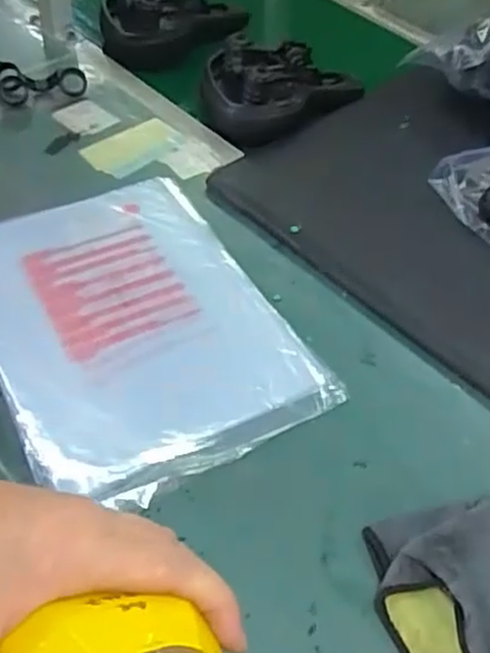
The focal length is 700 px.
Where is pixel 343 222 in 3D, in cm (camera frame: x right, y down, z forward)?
(12.9, -13.7, 91.8)

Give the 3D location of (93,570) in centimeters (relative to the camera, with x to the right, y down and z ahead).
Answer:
(-5.7, 9.2, 26.8)

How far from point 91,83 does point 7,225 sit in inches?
12.89

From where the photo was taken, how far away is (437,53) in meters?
1.08

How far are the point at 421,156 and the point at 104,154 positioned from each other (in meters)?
0.45

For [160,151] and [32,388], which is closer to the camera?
[32,388]

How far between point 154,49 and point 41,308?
0.58 m

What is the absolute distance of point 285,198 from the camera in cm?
94.5

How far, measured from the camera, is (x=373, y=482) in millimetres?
694

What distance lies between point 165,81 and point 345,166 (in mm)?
368

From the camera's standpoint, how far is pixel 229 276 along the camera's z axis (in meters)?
0.85

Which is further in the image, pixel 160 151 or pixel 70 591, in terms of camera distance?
pixel 160 151

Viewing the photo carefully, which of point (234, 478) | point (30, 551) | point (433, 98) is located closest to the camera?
point (30, 551)

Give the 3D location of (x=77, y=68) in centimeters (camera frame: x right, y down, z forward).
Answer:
(-25.3, -39.2, 106.5)

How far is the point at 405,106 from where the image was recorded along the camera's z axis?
1.08m

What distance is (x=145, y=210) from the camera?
3.027 feet

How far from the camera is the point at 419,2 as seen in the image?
1.45m

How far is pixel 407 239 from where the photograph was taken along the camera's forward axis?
35.78 inches

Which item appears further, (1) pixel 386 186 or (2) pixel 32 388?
(1) pixel 386 186

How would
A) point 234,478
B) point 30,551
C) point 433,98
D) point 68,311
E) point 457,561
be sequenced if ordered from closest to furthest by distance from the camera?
point 30,551
point 457,561
point 234,478
point 68,311
point 433,98

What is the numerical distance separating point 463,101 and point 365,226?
1.074ft

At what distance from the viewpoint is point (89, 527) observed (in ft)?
0.92

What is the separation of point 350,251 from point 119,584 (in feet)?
2.23
